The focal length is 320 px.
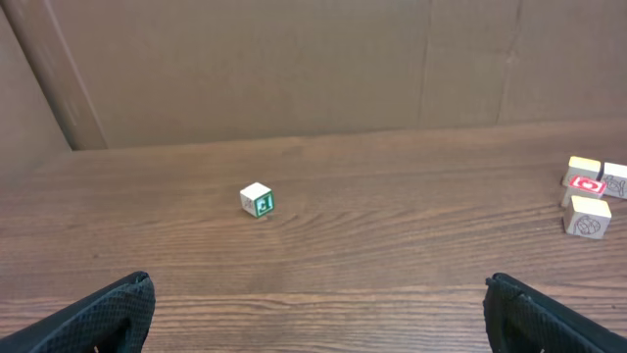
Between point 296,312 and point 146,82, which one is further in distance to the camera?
point 146,82

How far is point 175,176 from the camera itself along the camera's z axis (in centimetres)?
51.9

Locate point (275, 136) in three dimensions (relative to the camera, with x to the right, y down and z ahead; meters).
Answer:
(-0.080, -0.083, 0.646)

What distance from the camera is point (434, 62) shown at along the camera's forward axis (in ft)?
1.81

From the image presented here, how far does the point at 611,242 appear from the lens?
318mm

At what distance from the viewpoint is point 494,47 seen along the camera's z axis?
53.6 cm

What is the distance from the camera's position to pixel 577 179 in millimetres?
366

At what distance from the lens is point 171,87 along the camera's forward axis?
613mm

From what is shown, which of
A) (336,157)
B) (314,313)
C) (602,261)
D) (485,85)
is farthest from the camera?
(485,85)

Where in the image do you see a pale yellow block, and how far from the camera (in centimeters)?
(585,166), 38.9 centimeters

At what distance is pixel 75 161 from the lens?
0.60 m

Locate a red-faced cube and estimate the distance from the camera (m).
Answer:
[588, 184], 0.355 m

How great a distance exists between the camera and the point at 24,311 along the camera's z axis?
0.998 ft

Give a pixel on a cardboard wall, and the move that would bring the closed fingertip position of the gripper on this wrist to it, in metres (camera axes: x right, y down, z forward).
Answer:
[293, 68], offset (-0.039, -0.232, 0.480)

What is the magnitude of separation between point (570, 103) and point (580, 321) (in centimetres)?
67.4

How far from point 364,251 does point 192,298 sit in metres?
0.18

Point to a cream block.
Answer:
[614,180]

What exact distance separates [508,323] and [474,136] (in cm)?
54.4

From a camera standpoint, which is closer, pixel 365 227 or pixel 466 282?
pixel 466 282

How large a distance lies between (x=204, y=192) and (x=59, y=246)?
0.597ft

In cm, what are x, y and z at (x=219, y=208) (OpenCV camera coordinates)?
(-12.9, 4.1, 42.9)
